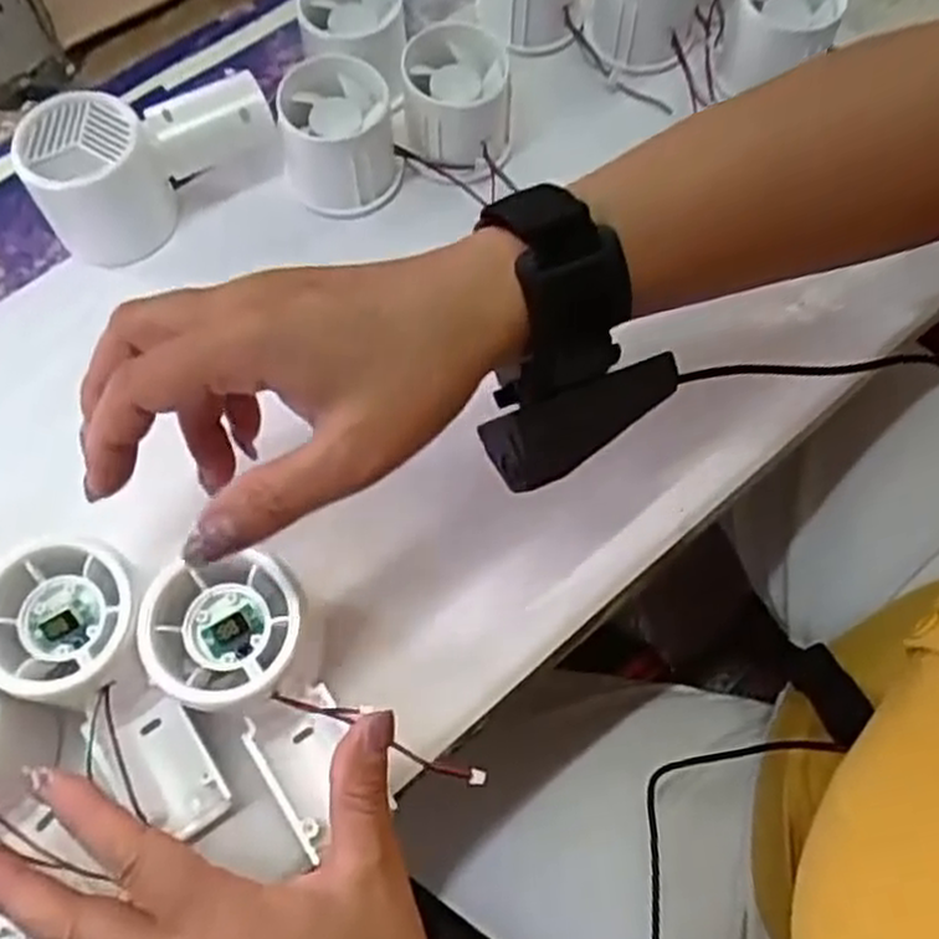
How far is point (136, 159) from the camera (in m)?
0.400
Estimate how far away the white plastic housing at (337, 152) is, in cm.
43.9
